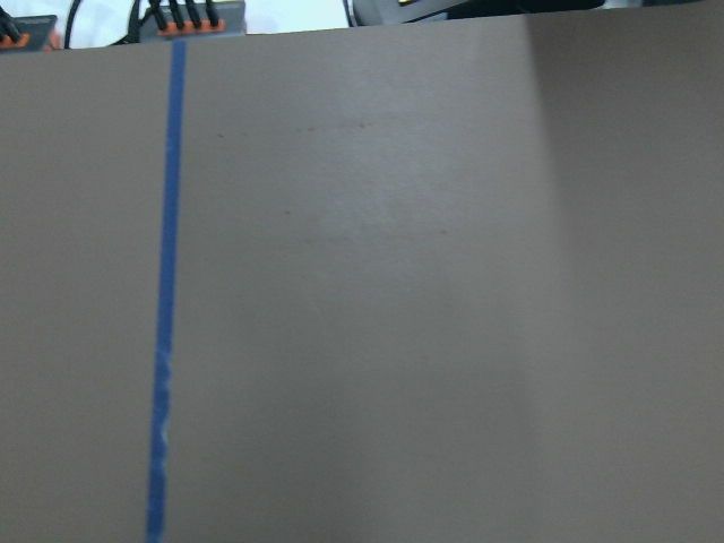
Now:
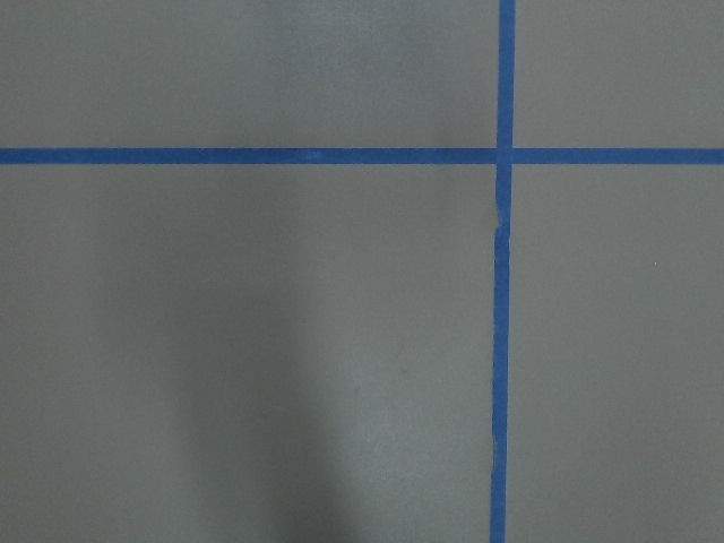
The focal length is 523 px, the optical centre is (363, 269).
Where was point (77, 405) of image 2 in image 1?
out of view
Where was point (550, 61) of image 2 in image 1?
out of view
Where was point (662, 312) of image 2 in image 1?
out of view
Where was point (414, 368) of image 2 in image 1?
out of view
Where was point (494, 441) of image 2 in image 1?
out of view
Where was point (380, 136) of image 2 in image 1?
out of view
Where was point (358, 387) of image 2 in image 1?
out of view
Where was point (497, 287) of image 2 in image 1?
out of view
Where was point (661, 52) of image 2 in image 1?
out of view
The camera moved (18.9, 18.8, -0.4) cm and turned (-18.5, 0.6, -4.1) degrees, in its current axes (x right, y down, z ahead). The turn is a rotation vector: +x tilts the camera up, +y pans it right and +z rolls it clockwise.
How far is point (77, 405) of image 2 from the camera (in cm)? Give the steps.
Same point in image 1: out of view, so can't triangulate
Estimated depth ≈ 34.0 cm
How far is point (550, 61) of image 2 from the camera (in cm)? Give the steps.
Same point in image 1: out of view, so can't triangulate
Estimated depth ≈ 33.1 cm
